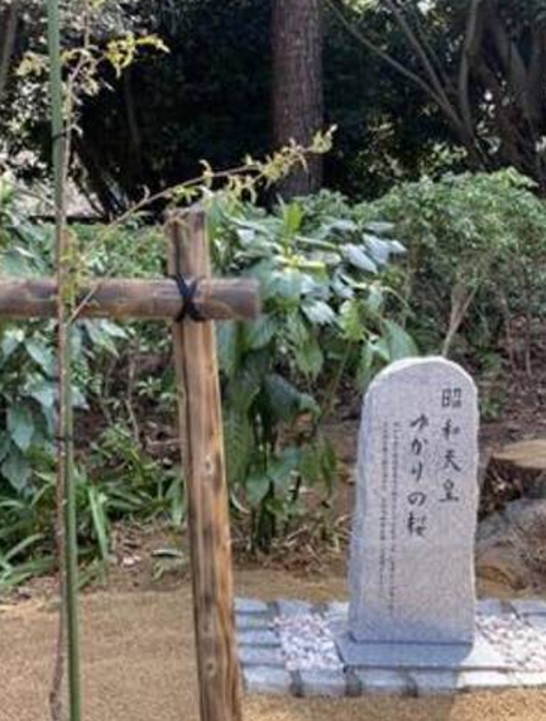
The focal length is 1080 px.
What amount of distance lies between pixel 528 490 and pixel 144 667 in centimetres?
154

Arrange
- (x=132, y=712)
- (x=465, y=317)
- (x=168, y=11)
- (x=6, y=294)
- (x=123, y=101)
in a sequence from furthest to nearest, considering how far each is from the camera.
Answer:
1. (x=123, y=101)
2. (x=168, y=11)
3. (x=465, y=317)
4. (x=132, y=712)
5. (x=6, y=294)

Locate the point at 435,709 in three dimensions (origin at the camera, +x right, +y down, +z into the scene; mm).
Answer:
(388, 835, 2715)

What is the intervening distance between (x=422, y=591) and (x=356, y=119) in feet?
23.9

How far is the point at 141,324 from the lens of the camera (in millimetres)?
4264

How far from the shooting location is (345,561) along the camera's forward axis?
380 cm

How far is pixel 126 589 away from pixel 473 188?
2.39 m

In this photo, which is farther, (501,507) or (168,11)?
(168,11)

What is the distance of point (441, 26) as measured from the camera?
31.2 feet

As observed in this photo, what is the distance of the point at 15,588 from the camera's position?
3.48 m

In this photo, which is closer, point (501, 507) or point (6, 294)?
point (6, 294)

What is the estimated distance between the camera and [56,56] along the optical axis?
170cm

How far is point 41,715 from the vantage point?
2.56m

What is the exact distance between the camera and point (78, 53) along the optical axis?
1827mm

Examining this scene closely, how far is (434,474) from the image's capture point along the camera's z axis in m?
3.07

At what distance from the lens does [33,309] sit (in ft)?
5.87

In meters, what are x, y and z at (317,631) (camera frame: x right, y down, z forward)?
(0.12, 0.76, 3.12)

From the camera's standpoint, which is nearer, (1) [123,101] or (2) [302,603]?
(2) [302,603]

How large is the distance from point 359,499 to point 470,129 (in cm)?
701

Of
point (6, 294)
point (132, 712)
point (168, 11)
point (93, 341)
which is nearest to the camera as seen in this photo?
point (6, 294)

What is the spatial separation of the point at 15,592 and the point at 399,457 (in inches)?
51.9

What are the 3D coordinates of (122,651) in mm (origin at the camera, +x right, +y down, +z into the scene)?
(-411, 785, 2992)

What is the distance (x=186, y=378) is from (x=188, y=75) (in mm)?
8554
